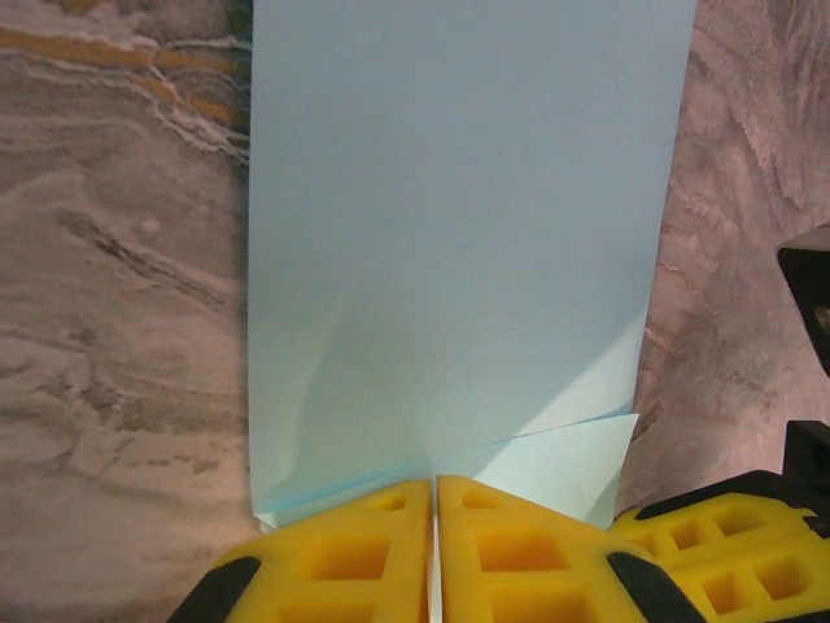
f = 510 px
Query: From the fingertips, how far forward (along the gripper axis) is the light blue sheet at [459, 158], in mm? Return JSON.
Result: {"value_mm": 24}
